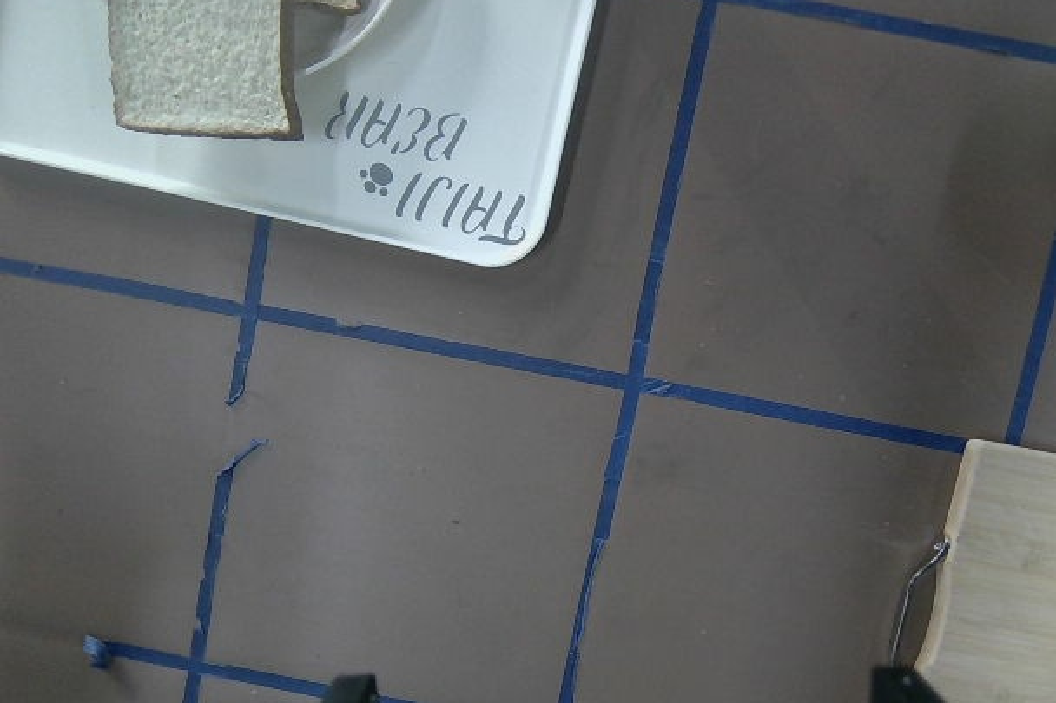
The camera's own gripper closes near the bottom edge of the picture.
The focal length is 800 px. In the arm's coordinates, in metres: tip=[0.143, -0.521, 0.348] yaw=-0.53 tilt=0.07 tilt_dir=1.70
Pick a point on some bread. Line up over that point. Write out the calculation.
Bread: at (202, 49)
Going straight down, the gripper lands at: (603, 466)
Error right in the picture: about -0.211 m
Error up in the picture: about 0.236 m
Picture right, in the arm's axes = (cos(yaw), sin(yaw)) = (cos(-0.53), sin(-0.53)) = (0.863, -0.506)
Picture up, in the arm's axes = (-sin(yaw), cos(yaw)) = (0.506, 0.863)
Move = error right * picture right + error up * picture up = -0.211 * (0.863, -0.506) + 0.236 * (0.506, 0.863) = (-0.063, 0.310) m
Target = tip + move = (0.143, -0.521) + (-0.063, 0.310) = (0.080, -0.211) m
Distance to move = sqrt((-0.063)^2 + 0.310^2) = 0.316 m
Lined up already (within 0.02 m)? 0.316 >= 0.02, so no
